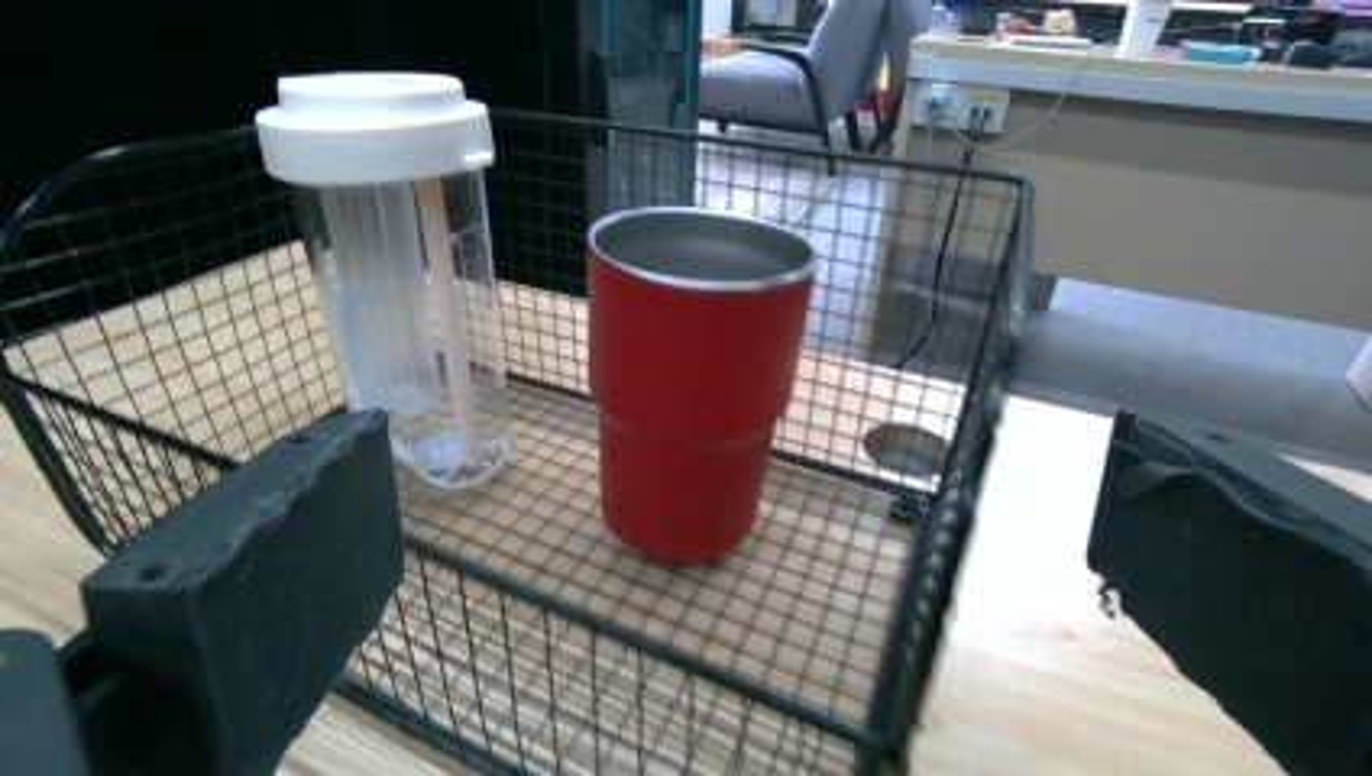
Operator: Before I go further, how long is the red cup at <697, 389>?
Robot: Approximately 15 cm
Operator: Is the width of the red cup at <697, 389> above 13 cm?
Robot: No
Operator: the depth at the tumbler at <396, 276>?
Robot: Approximately 27 cm
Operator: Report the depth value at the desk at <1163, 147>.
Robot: Approximately 128 cm
